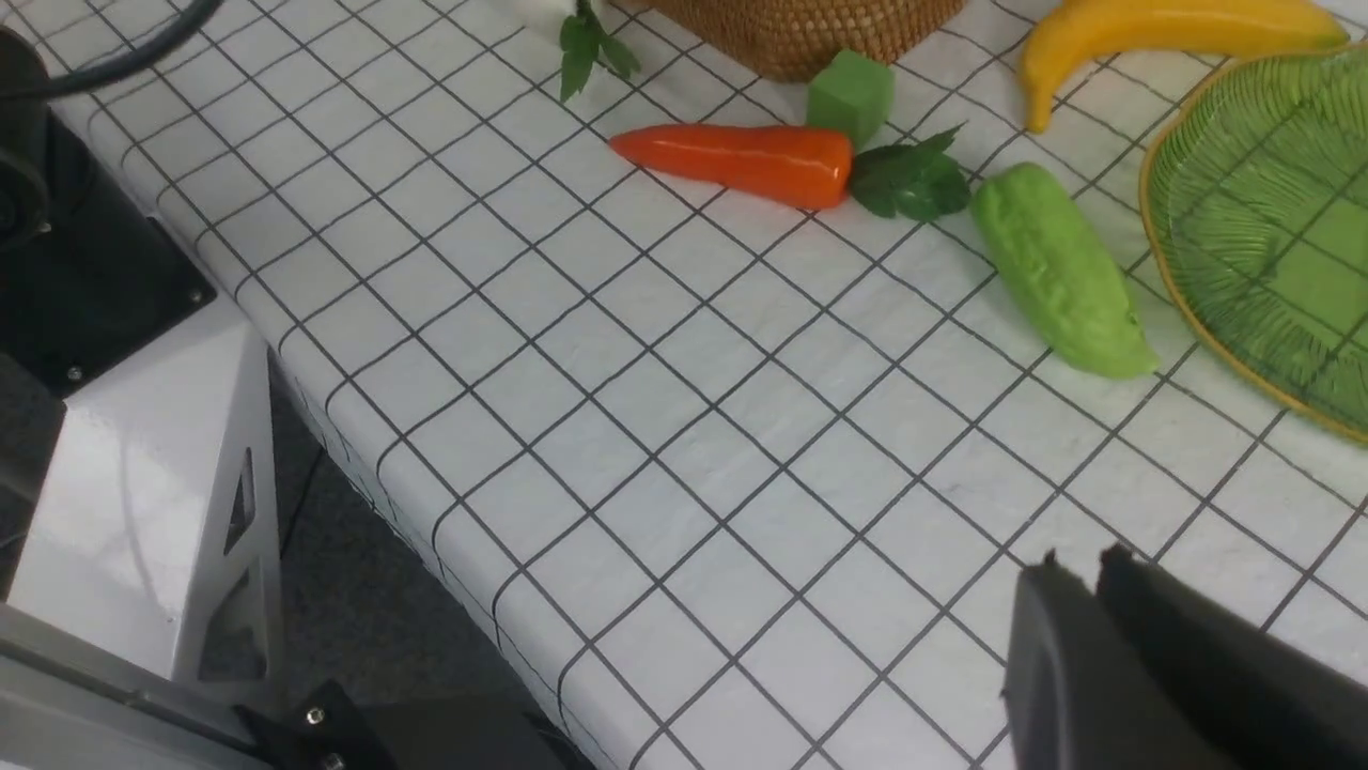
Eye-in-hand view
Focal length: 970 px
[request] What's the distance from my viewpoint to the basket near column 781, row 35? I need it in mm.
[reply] I'd estimate 554 mm.
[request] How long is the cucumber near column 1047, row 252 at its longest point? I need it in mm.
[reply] Somewhere around 117 mm.
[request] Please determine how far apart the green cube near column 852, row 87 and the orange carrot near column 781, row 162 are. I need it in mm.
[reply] Straight line: 62 mm.
